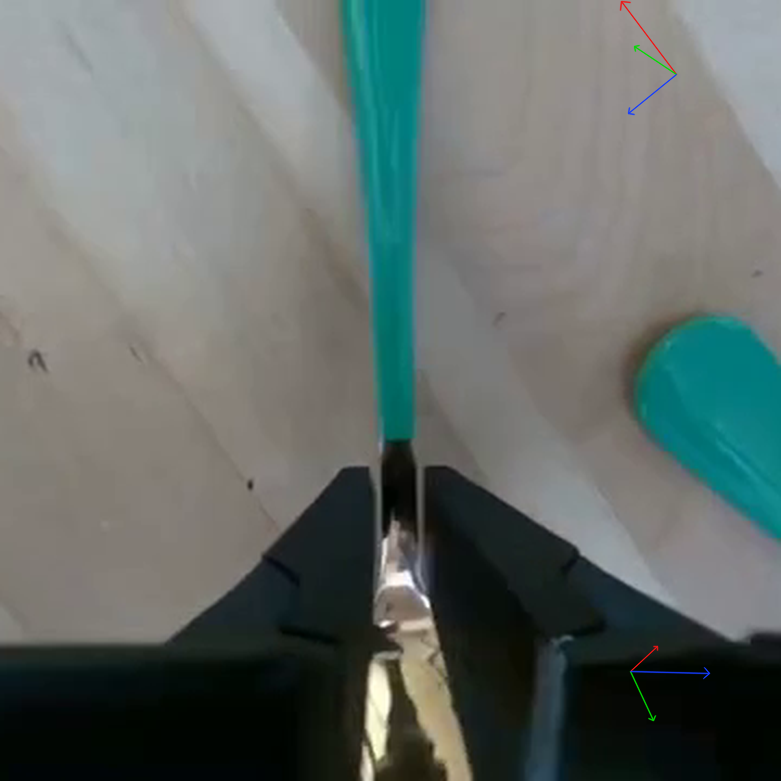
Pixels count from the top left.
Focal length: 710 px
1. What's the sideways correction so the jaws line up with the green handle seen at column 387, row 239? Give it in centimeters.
left: 0.2 cm
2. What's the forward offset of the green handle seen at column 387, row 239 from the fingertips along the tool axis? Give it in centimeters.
1.6 cm
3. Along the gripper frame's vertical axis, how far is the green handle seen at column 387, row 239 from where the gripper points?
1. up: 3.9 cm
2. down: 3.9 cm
1
